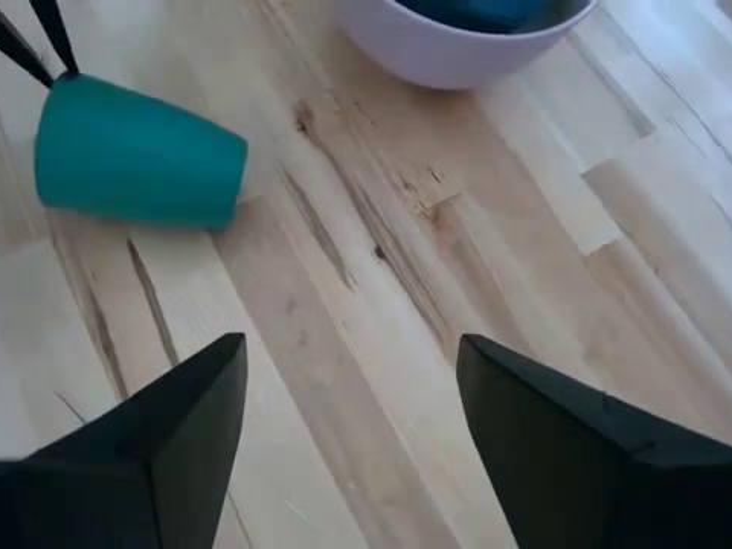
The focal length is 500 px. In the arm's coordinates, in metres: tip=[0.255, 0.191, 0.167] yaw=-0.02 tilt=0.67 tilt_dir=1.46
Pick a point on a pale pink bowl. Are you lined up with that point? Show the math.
Pale pink bowl: at (439, 55)
Spot straight below the gripper: (304, 404)
Offset right in the picture ≈ 0.076 m
Offset up in the picture ≈ 0.201 m
Picture right, in the arm's axes = (cos(yaw), sin(yaw)) = (cos(-0.02), sin(-0.02)) = (1.000, -0.020)
Picture up, in the arm's axes = (-sin(yaw), cos(yaw)) = (0.020, 1.000)
Move = offset right * picture right + offset up * picture up = 0.076 * (1.000, -0.020) + 0.201 * (0.020, 1.000) = (0.080, 0.199) m
New position = tip + move = (0.255, 0.191) + (0.080, 0.199) = (0.335, 0.390) m
Length of the move = sqrt(0.080^2 + 0.199^2) = 0.214 m
Lined up (within 0.02 m)? 0.214 >= 0.02, so no
